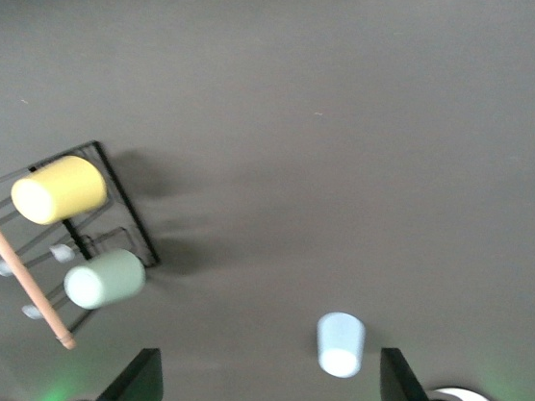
The yellow cup — how wide is it in reality (m)? 0.073 m
What's the range from the camera to the yellow cup (m)? 0.468 m
